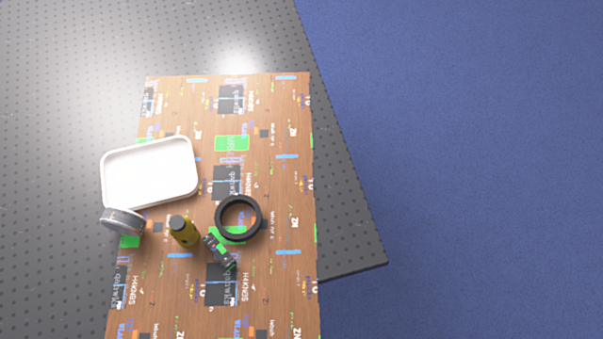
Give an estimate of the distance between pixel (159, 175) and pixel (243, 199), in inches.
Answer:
8.1
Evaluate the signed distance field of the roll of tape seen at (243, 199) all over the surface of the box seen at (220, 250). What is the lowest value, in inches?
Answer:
0.5
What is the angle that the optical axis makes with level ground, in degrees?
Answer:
64
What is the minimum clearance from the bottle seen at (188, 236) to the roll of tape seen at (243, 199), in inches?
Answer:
1.5
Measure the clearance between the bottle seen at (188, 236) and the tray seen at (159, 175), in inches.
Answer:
2.7
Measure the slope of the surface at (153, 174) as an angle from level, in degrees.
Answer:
0
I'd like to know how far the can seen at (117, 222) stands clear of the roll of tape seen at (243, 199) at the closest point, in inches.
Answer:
5.4
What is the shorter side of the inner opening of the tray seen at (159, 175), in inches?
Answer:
5.6
